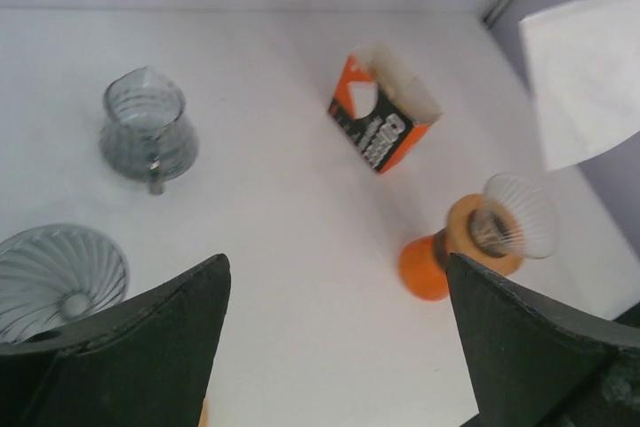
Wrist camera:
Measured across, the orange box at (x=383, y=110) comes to 14 cm.
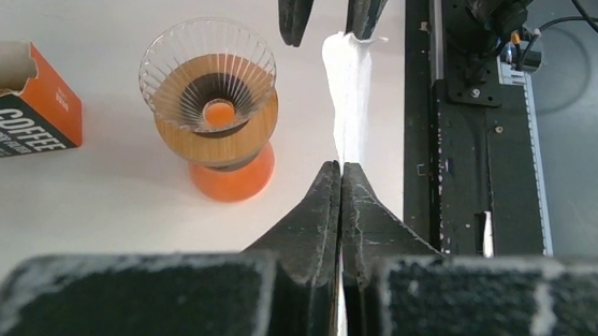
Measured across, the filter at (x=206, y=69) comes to 10 cm.
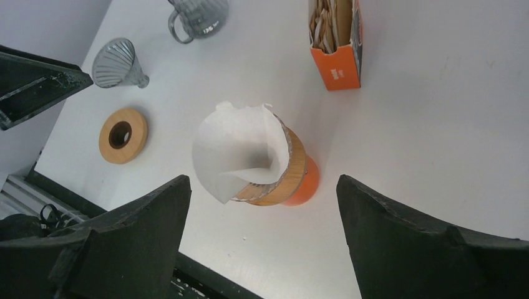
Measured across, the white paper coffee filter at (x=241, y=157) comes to 9 cm.
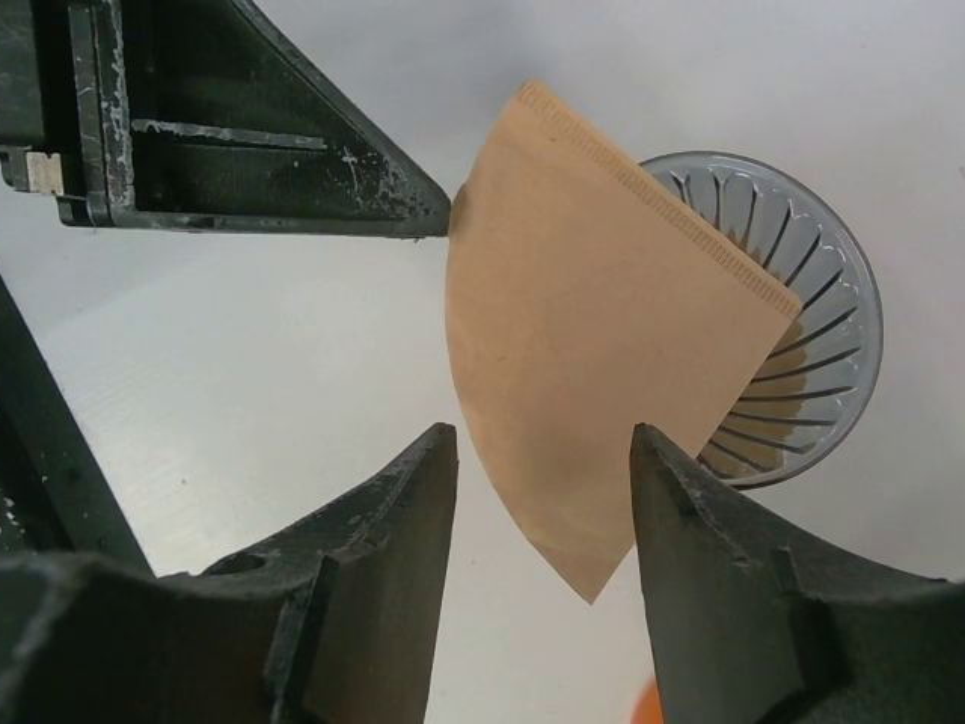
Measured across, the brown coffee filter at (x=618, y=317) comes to 10 cm.
